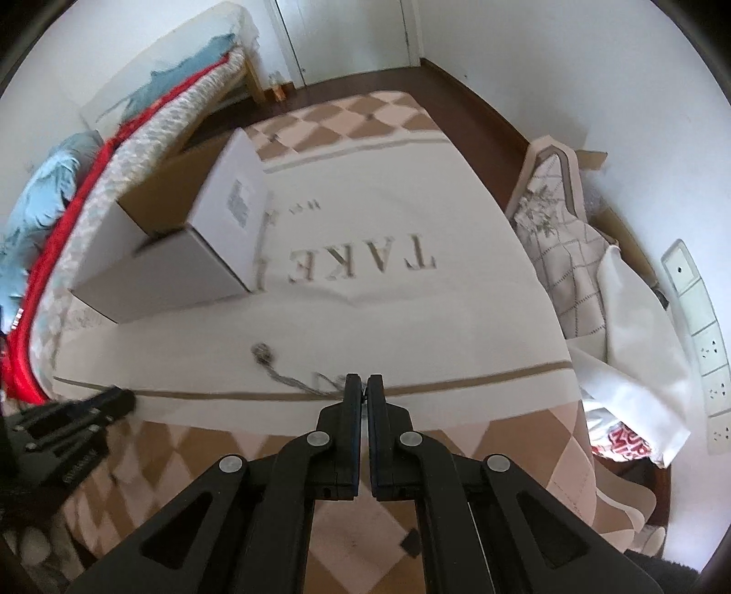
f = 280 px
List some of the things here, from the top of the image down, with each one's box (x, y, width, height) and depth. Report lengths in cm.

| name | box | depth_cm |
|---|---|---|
| white cardboard box | [71, 129, 197, 194] | 12.9 |
| white cloth | [54, 132, 526, 303] | 18.2 |

